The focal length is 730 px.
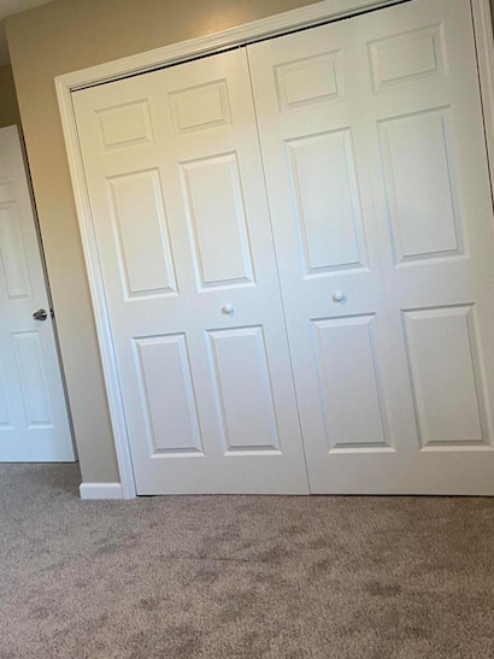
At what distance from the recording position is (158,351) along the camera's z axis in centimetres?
340

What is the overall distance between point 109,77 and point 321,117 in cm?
99

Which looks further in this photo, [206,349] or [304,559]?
[206,349]

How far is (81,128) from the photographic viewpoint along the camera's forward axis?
10.8 ft

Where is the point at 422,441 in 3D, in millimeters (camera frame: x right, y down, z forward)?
(717, 460, 3069)

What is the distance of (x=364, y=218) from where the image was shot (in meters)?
2.97

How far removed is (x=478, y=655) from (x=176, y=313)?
1.88 metres

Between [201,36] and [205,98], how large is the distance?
0.25m

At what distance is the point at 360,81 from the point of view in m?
2.89

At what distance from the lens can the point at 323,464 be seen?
3.23m

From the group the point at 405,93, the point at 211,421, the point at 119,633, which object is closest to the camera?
the point at 119,633

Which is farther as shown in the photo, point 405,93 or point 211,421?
point 211,421

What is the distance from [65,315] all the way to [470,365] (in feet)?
6.09

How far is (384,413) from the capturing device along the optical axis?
3.09 metres

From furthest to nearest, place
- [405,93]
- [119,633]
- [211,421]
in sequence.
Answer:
[211,421]
[405,93]
[119,633]

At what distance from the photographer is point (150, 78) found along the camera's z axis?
10.4 feet

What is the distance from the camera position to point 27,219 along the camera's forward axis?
417cm

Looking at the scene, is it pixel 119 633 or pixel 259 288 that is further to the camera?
pixel 259 288

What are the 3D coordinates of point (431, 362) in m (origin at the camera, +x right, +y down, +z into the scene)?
(0.74, 0.13, 2.99)

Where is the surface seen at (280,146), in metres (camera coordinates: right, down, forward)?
(0.14, -0.76, 3.03)

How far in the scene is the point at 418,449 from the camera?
3.07 m

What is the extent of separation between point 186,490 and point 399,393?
1.13 metres

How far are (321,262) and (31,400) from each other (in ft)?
7.21
